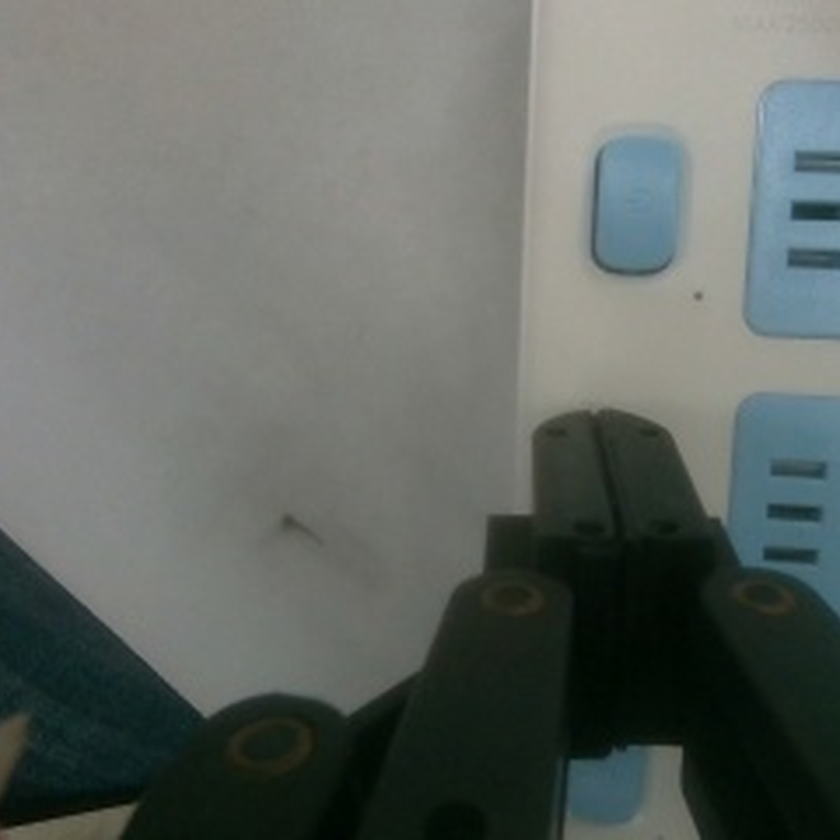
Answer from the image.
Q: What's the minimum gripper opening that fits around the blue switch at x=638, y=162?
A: 1.1 centimetres
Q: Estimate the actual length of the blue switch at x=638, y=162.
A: 1.8 centimetres
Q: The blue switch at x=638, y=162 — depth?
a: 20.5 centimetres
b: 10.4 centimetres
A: b
